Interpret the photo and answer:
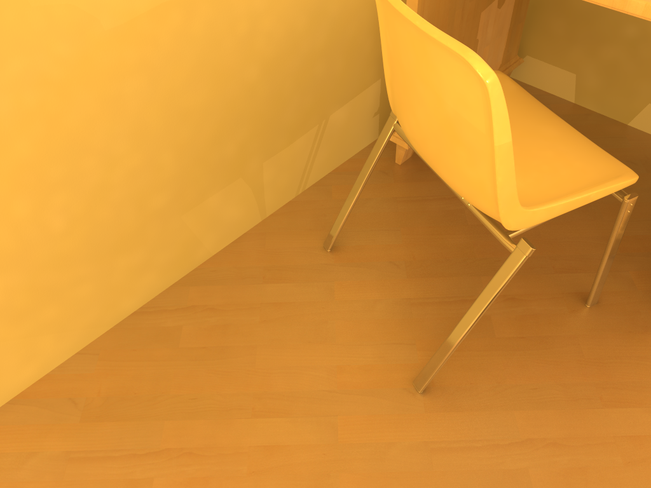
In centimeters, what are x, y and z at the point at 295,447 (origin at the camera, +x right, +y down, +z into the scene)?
(-7, 45, 125)

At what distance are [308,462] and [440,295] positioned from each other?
0.56 metres

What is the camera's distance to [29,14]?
95 cm

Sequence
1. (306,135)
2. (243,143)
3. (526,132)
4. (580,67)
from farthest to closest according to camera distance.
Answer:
(580,67) > (306,135) > (243,143) > (526,132)

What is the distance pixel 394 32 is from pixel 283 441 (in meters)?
0.89

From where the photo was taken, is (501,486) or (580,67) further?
(580,67)

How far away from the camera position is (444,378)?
52.8 inches

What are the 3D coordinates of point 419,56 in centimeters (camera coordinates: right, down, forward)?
(16, -33, 99)

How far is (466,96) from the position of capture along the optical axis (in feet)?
3.02

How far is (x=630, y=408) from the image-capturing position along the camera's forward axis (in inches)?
50.1

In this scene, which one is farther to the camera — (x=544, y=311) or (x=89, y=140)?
(x=544, y=311)

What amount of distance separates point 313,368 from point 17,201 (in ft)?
2.44

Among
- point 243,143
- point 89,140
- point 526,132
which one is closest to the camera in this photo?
point 89,140

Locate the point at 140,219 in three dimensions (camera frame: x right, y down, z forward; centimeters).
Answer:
(-45, -6, 136)

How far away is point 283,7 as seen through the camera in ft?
4.42

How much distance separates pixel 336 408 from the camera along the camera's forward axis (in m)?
1.30

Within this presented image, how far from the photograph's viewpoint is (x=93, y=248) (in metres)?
1.30

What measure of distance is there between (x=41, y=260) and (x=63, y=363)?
33 cm

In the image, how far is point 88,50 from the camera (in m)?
1.06

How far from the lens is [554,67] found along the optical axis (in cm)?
202

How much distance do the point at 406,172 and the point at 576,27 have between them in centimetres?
76

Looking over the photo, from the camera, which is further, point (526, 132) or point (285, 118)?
point (285, 118)

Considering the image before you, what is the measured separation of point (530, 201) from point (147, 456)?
99 cm
